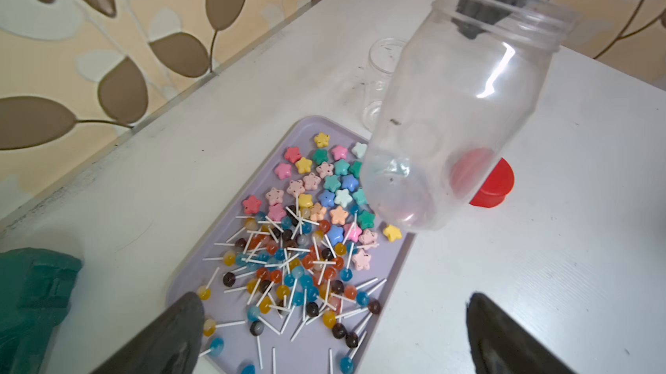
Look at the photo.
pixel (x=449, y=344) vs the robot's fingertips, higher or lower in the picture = lower
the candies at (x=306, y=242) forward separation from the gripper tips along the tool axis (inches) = 7.4
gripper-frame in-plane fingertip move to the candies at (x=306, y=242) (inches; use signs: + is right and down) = -1.5, 5.9
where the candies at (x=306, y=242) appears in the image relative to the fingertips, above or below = above
